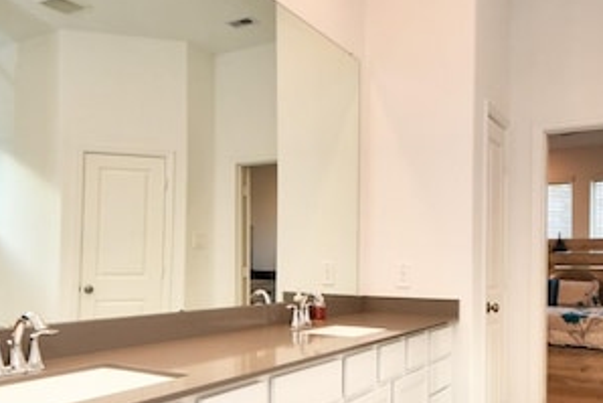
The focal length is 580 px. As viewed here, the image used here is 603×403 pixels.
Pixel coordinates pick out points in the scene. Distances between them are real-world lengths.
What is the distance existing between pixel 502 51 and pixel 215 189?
7.50 ft

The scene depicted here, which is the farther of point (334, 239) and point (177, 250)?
point (334, 239)

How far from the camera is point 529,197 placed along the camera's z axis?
3.67 m

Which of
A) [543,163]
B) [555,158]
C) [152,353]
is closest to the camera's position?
[152,353]

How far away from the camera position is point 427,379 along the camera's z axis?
2.66 meters

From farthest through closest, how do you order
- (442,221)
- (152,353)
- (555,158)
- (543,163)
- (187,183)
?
(555,158), (543,163), (442,221), (187,183), (152,353)

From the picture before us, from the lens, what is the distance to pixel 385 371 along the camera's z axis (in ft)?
7.33

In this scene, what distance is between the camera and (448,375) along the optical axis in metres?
2.94

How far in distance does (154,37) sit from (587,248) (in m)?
7.41

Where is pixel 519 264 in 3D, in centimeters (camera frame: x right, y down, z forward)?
(139, 41, 364)

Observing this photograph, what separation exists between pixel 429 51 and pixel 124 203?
6.62ft

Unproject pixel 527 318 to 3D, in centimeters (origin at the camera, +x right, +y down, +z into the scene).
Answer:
(143, 75, 360)

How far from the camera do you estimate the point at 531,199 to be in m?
3.66

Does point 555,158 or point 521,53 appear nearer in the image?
point 521,53

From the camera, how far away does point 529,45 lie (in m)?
3.84

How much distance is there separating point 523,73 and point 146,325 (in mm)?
2985

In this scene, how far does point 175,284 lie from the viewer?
2114 millimetres

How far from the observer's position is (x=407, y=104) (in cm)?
330

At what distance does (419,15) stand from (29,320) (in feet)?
8.66

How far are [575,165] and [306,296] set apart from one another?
6804mm

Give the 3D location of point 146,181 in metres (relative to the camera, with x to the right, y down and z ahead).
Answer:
(-0.54, -0.06, 2.03)

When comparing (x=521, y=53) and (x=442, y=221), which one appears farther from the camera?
(x=521, y=53)

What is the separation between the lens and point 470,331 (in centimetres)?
301
